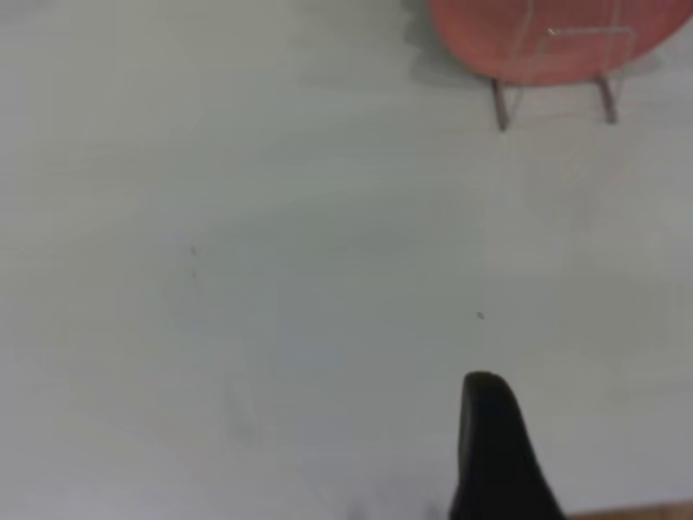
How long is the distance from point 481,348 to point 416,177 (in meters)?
0.141

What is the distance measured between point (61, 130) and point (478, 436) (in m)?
0.535

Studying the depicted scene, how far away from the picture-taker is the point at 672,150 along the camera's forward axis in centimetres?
50.0

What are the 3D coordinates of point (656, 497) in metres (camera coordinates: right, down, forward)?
(0.191, 0.145, 0.423)

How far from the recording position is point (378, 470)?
17.38 inches

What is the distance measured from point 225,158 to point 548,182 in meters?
0.250

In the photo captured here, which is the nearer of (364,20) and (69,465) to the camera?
(69,465)

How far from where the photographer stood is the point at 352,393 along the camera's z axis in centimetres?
45.9

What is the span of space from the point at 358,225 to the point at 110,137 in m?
0.218

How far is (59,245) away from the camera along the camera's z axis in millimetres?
514

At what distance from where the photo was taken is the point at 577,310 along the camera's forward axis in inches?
18.34

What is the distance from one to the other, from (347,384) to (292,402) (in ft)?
0.130

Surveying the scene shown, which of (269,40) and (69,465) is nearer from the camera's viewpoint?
(69,465)

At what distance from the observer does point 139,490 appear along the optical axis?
451 mm

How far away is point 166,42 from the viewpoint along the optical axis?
569 millimetres

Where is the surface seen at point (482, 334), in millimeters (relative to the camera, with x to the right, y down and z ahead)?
(90, 47, 465)

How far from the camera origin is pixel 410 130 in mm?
524

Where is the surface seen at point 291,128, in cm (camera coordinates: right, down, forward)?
(-5.0, -11.2, 53.2)

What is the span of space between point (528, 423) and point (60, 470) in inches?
12.59

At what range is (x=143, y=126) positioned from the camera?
0.543 m

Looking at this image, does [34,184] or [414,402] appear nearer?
[414,402]
